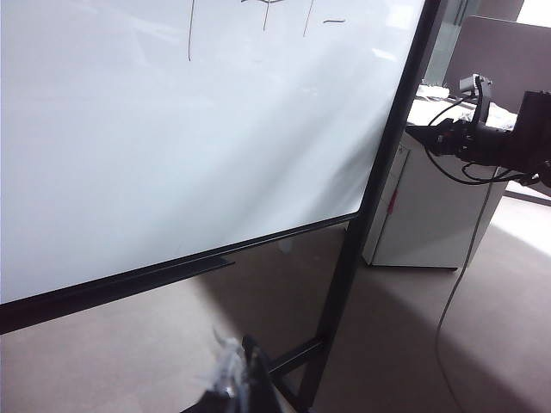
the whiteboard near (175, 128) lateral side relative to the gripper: left
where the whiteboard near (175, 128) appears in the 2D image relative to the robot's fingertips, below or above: above
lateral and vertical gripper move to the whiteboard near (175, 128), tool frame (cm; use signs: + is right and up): [-10.8, -4.9]
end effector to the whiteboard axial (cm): 33.9
